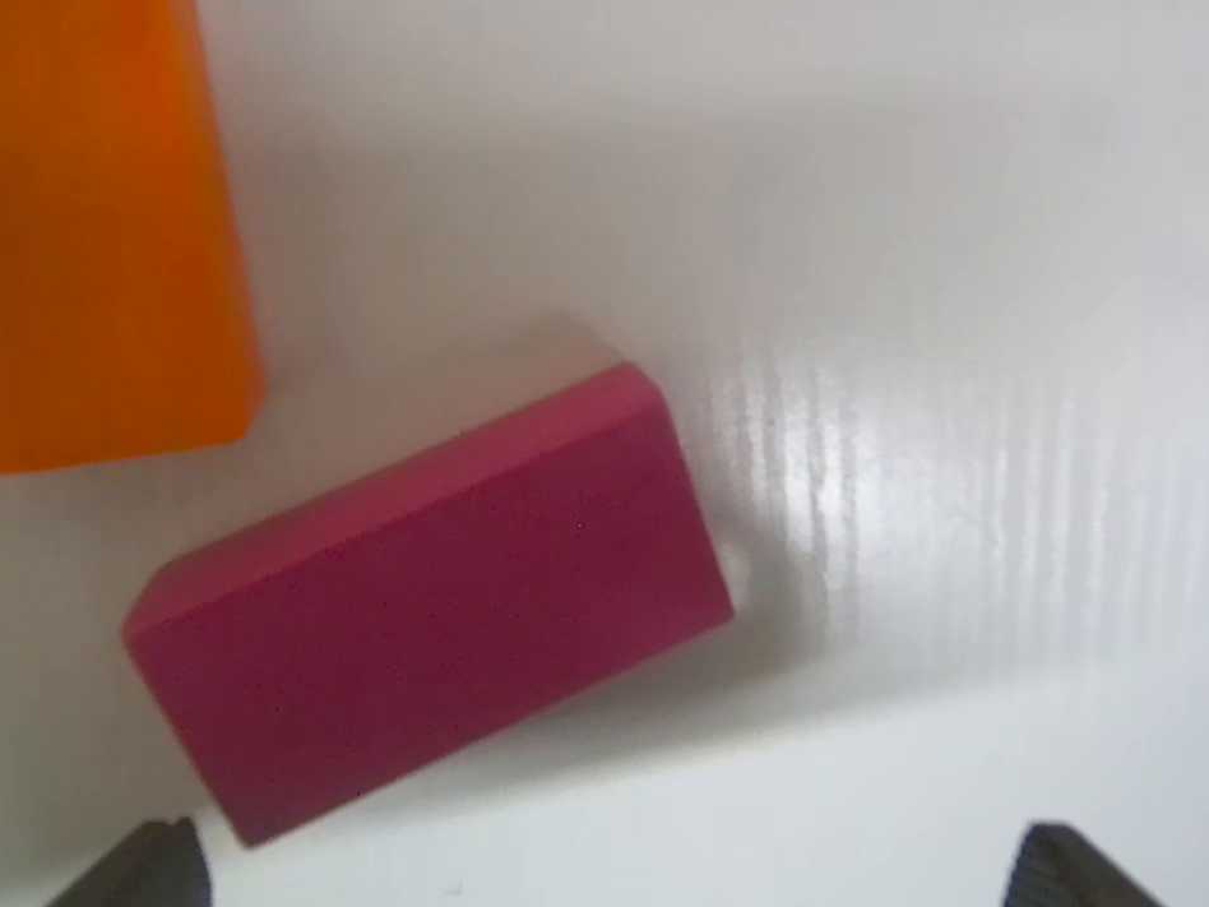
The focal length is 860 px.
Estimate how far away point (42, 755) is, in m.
0.101
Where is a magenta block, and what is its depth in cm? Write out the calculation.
Pixel: (420, 607)
Opposite edges: (172, 724), (688, 478)
Size in the image = sqrt((688 - 172)**2 + (724 - 478)**2) = 572 px
Actual size ~ 5.8 cm
Depth = focal length * actual size / size in the image = 860 * 5.8 / 572 = 8.7 cm
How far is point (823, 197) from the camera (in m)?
0.103
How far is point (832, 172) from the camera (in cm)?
10.3
